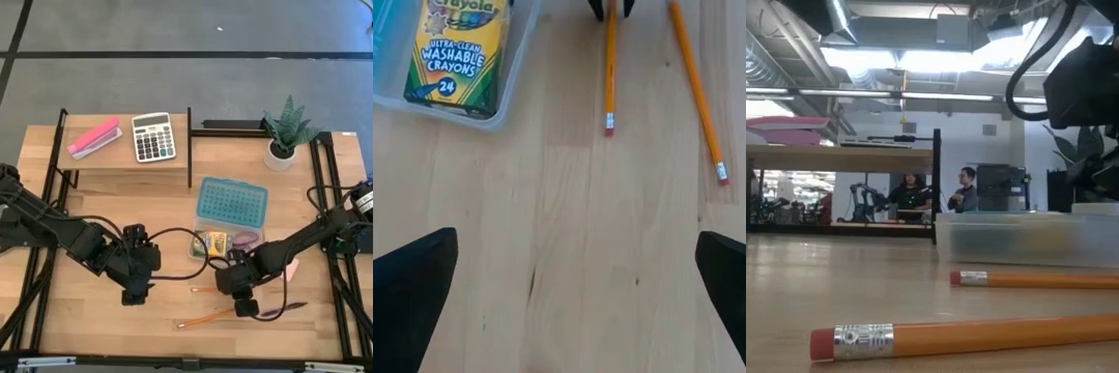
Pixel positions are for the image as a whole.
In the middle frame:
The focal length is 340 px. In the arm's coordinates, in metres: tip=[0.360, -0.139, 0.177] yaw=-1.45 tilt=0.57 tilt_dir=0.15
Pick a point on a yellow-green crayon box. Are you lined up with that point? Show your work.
Yellow-green crayon box: pixel (456, 52)
Going straight down, the gripper lands at: (563, 259)
Error right in the image ~ -0.088 m
Error up in the image ~ 0.167 m
Image right, in the arm's axes = (cos(yaw), sin(yaw)) = (cos(-1.45), sin(-1.45)) = (0.121, -0.993)
Image up, in the arm's axes = (-sin(yaw), cos(yaw)) = (0.993, 0.121)
Move = error right * image right + error up * image up = -0.088 * (0.121, -0.993) + 0.167 * (0.993, 0.121) = (0.155, 0.108) m
Target = tip + move = (0.360, -0.139) + (0.155, 0.108) = (0.515, -0.031) m
Distance to move = sqrt(0.155**2 + 0.108**2) = 0.189 m
Lined up (within 0.02 m)? 0.189 >= 0.02, so no
